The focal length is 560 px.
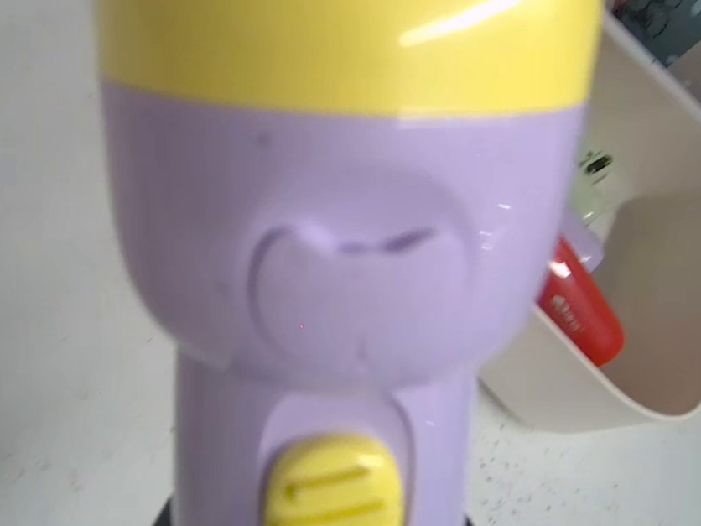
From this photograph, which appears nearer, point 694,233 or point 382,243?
point 382,243

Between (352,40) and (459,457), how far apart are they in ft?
0.140

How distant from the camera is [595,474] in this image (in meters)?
0.342

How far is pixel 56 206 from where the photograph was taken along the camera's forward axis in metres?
0.256

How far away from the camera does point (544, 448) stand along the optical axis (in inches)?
13.13

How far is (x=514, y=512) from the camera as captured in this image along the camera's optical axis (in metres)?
0.309

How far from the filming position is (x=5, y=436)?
21.5 centimetres

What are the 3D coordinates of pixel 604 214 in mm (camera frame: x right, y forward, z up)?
(193, 449, 38)

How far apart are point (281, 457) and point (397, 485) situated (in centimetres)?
1.2

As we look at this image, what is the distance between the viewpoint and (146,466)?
9.25 inches

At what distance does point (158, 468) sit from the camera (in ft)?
0.777

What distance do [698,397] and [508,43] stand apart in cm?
29.2

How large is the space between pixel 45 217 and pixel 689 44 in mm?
692

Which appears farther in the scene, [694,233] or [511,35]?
[694,233]

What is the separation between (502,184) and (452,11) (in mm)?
15

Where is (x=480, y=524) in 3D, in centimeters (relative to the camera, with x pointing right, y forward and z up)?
(6.1, 29.6, -11.7)

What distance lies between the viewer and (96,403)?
0.769 ft

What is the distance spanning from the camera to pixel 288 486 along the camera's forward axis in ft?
0.184

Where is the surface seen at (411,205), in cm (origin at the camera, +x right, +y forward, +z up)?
(0.5, 4.9, 0.5)
